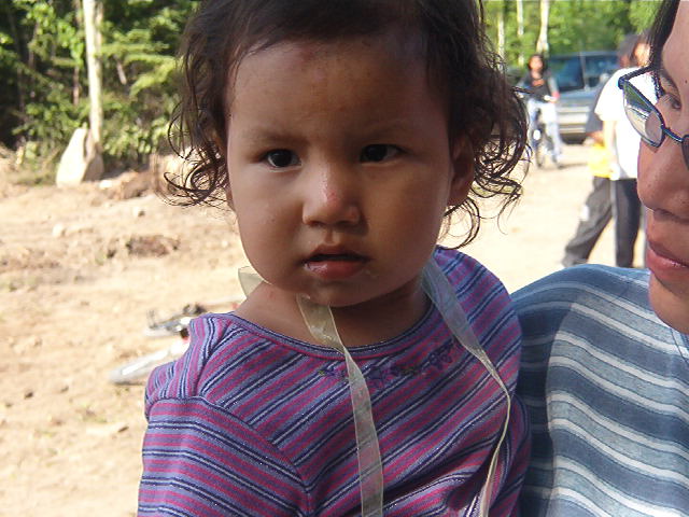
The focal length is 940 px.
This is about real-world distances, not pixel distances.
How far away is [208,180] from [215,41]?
396 mm

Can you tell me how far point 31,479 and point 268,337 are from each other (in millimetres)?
3333

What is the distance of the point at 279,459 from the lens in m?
1.47

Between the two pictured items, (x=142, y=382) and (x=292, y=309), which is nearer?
(x=292, y=309)

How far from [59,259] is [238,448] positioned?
7.60m

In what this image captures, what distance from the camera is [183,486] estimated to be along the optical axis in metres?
1.43

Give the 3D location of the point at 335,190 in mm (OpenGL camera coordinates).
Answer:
(-14, 106, -1455)

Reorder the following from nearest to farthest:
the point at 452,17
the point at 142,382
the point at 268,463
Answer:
the point at 268,463
the point at 452,17
the point at 142,382

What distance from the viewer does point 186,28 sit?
6.31 ft

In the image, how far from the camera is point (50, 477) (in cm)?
448

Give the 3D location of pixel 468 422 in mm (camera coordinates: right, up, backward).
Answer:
(216, -285, -1633)

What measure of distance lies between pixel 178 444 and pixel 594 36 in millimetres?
43624

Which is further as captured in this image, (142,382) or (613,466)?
(142,382)

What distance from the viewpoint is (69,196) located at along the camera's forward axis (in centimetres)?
1201

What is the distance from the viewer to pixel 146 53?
14.3 meters

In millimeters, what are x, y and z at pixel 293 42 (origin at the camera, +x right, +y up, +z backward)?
(-82, 346, -1505)

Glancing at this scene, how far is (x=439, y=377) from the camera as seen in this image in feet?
5.42

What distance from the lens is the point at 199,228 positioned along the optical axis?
984cm

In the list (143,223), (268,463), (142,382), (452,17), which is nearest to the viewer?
(268,463)

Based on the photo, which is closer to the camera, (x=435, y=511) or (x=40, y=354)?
(x=435, y=511)

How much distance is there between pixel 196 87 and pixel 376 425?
0.74 meters

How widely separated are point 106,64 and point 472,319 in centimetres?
1354

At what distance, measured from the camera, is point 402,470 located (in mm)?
1560
